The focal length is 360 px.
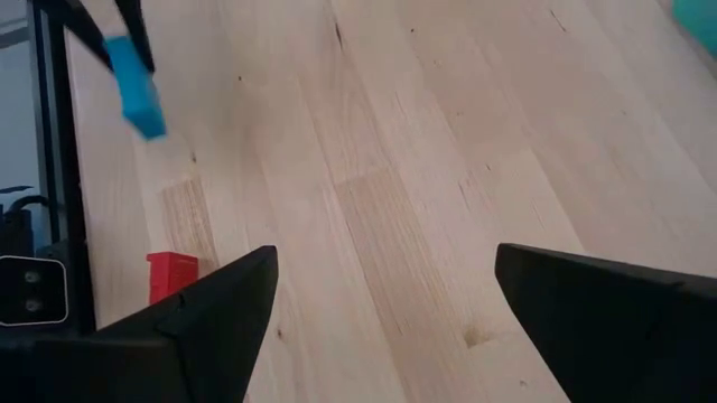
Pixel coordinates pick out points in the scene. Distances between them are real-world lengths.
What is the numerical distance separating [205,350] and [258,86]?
258 mm

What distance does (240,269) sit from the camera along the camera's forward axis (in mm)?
87

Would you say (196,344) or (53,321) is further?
(53,321)

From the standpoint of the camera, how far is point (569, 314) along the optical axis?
0.076 metres

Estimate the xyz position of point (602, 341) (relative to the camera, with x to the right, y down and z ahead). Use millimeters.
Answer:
(46, 27, 68)

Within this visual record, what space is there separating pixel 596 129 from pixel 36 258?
40.6cm

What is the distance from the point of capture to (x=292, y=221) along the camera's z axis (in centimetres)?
25.8

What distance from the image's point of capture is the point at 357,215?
25.4 cm

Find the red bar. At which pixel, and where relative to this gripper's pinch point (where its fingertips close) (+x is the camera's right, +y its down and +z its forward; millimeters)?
(171,274), offset (-125, 28, 114)

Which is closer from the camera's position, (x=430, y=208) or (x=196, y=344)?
(x=196, y=344)

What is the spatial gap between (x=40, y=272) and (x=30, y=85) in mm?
184

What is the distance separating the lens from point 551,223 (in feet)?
0.789

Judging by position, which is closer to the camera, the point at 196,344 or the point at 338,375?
the point at 196,344

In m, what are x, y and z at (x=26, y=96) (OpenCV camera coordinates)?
(-0.283, -0.088, 0.308)

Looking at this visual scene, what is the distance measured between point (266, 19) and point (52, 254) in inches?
9.59

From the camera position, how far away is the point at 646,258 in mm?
229

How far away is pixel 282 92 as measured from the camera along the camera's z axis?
0.941 feet

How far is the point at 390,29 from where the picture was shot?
0.293m
